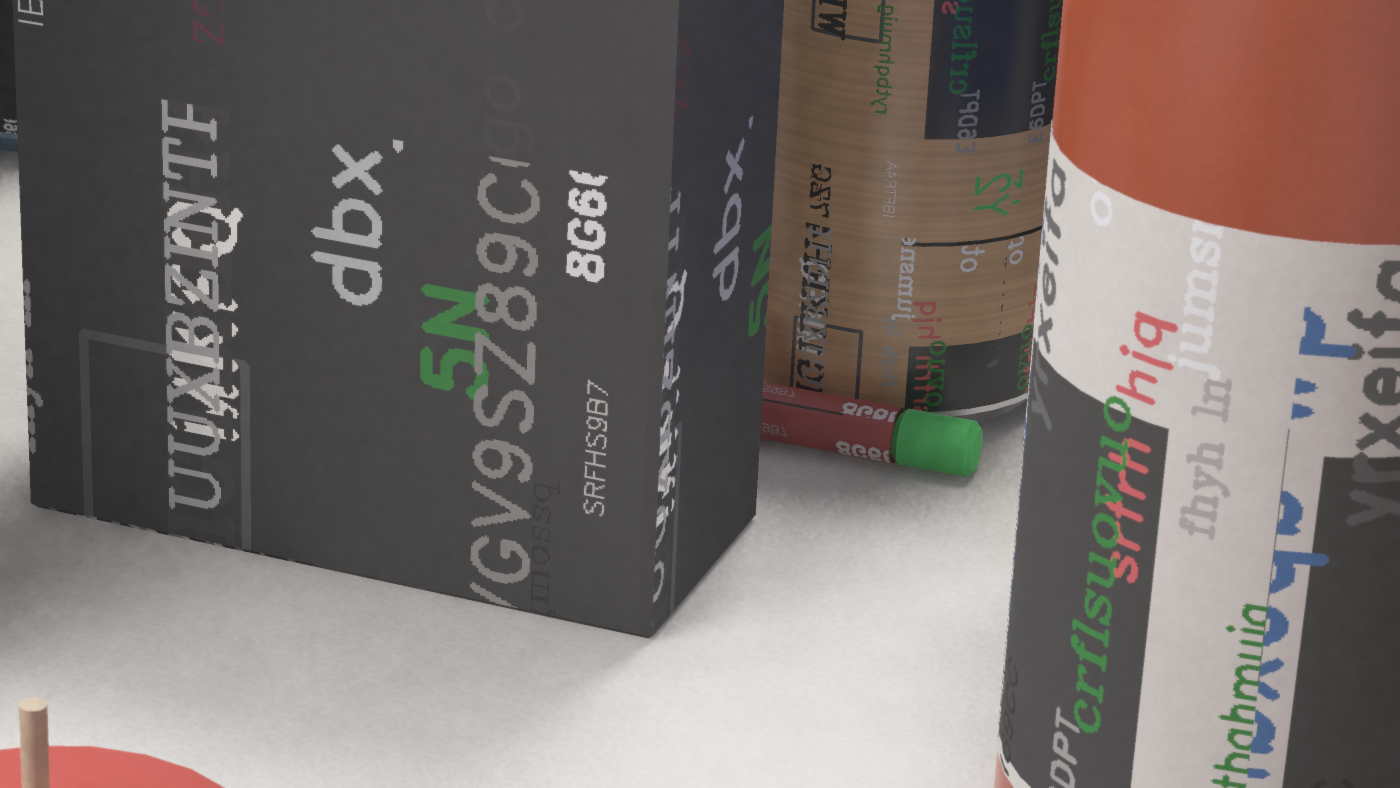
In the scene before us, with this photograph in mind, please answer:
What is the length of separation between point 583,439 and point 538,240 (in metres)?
0.028

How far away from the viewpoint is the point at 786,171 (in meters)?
0.530

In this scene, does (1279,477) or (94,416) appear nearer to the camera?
(1279,477)

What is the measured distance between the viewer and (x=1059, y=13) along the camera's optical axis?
521 millimetres

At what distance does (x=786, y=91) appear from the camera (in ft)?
1.724

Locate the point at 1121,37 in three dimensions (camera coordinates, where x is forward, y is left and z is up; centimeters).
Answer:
(37.2, -4.4, 3.7)

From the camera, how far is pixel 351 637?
0.475 metres

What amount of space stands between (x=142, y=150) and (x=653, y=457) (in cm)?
8.0

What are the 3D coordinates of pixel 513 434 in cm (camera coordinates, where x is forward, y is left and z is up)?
(47.3, 2.5, -0.5)

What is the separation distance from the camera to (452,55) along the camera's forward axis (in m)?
0.455

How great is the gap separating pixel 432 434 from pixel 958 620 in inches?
2.99

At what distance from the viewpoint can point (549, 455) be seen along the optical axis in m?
0.472

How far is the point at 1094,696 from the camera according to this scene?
39.8cm

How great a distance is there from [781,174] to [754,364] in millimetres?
43

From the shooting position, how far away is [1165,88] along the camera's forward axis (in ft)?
1.208

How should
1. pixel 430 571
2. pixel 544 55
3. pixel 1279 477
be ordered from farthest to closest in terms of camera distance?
1. pixel 430 571
2. pixel 544 55
3. pixel 1279 477

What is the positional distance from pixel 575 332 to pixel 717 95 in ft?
0.117

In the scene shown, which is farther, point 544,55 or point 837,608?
point 837,608

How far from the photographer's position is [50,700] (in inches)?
17.95

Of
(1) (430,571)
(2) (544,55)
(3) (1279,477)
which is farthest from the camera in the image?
(1) (430,571)

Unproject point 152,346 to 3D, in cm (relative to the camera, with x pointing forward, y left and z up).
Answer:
(48.8, 7.5, 0.6)

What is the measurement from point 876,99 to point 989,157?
0.063ft
